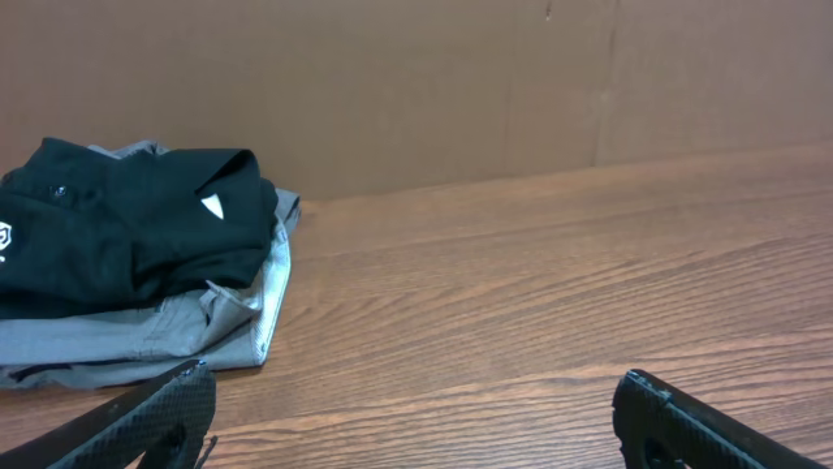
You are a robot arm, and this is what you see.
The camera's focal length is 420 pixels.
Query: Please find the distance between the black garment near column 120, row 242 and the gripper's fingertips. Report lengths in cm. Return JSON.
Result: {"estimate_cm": 32.7}
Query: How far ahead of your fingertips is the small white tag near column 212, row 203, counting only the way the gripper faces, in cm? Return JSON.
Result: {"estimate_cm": 29.9}
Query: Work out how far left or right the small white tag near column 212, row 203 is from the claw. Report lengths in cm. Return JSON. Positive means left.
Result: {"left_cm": 19.4}
